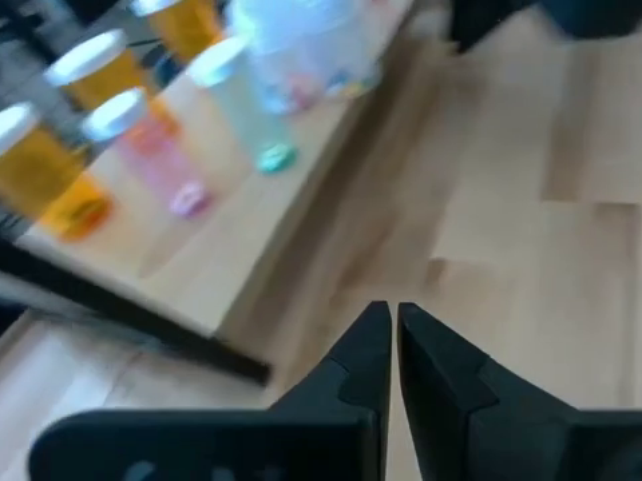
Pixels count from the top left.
**Question:** Depth estimate for the surface at (x=190, y=388), please.
**Answer:** 221 mm.

**Question:** How much distance separates the camera from the surface at (x=384, y=223)?
**Answer:** 242 mm.

**Question:** Estimate the distance between the camera and the surface at (x=551, y=167).
**Answer:** 220 mm.

**Question:** Quick one: depth of the surface at (x=314, y=376)?
**Answer:** 68 mm.

**Question:** Which is closer to where the photo was taken from, the surface at (x=284, y=340) or the surface at (x=570, y=87)?
**Answer:** The surface at (x=284, y=340).

**Question:** I'd like the distance from the camera to the surface at (x=372, y=273).
**Answer:** 223 mm.

**Question:** how far the surface at (x=190, y=388) from the surface at (x=570, y=87)
**Answer:** 277 mm.

